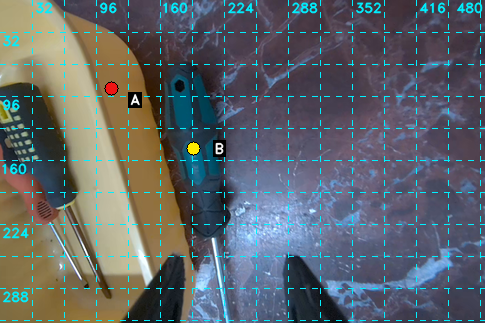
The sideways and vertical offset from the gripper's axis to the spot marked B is twenty-four millimetres to the left and nineteen millimetres up.
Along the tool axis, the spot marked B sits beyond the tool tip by fifty-eight millimetres.
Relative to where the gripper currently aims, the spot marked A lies sixty-four millimetres to the left and fifty-four millimetres up.
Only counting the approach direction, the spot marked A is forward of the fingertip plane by fifty-three millimetres.
